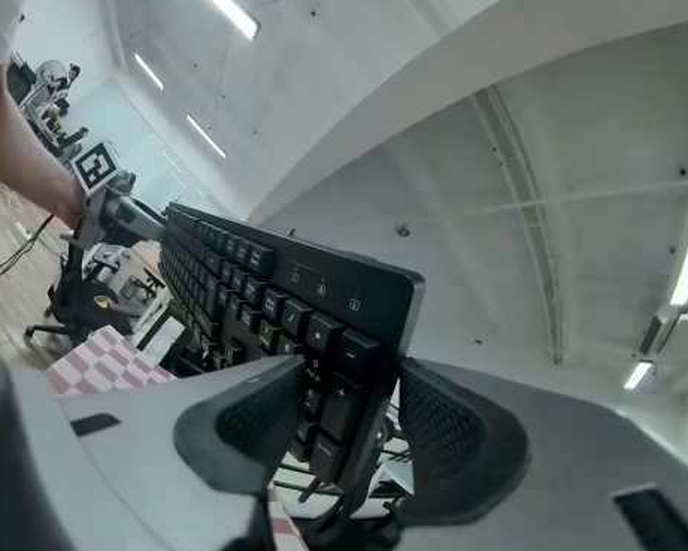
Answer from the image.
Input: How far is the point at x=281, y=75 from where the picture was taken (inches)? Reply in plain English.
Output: From where the picture was taken, the point at x=281, y=75 is about 102 in away.
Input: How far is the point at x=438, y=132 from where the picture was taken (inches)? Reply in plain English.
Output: From where the picture was taken, the point at x=438, y=132 is about 83 in away.
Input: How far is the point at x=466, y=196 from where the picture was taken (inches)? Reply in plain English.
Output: From where the picture was taken, the point at x=466, y=196 is about 101 in away.
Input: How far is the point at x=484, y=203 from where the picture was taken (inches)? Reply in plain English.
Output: From where the picture was taken, the point at x=484, y=203 is about 97 in away.
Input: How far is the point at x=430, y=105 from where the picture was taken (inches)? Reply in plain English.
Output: From where the picture was taken, the point at x=430, y=105 is about 28 in away.
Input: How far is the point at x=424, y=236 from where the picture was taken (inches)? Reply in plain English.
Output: From where the picture was taken, the point at x=424, y=236 is about 145 in away.
